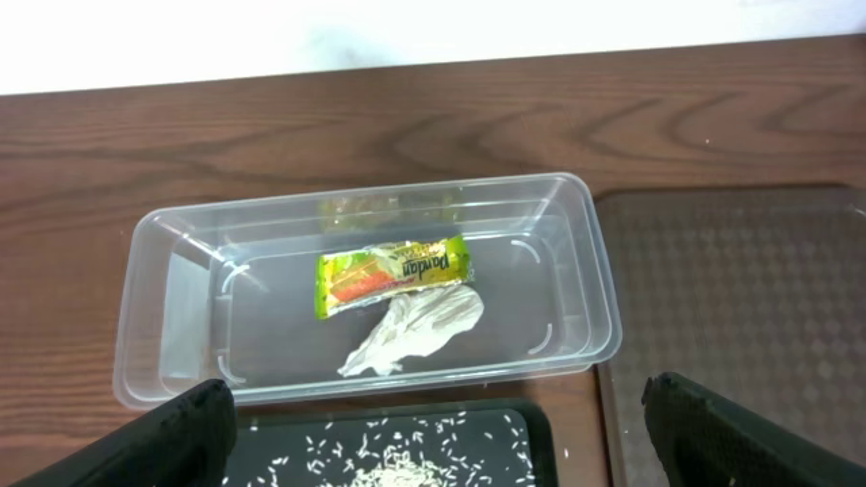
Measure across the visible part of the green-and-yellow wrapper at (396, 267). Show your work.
Physical span ≈ 13.2 cm
Opposite edges: (316, 289), (466, 248)
Apparent span = √((466 − 316)² + (289 − 248)²) = 156 px
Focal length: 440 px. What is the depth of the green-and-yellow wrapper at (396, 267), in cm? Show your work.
Depth = focal length × physical span ÷ apparent span = 440 × 13.2 ÷ 156 = 37.2 cm
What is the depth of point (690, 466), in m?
0.075
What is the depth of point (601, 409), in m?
0.358
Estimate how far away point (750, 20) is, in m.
0.455
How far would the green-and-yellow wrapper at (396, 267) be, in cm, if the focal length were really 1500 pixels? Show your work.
Depth = focal length × physical span ÷ apparent span = 1500 × 13.2 ÷ 156 = 126.9 cm
